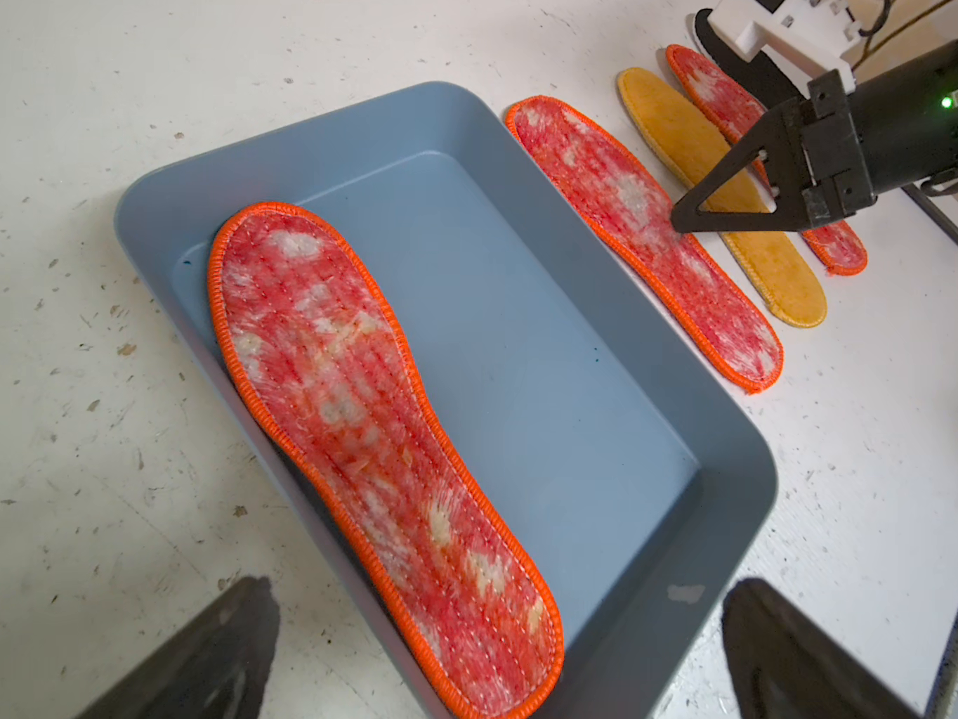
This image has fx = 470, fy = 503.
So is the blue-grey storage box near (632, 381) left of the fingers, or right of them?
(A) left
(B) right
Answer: B
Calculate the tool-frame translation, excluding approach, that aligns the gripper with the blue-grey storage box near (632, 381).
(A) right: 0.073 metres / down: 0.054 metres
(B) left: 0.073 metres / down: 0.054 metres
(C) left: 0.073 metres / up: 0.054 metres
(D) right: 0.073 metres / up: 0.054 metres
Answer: A
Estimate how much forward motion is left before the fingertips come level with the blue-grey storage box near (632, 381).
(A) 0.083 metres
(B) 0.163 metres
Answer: B
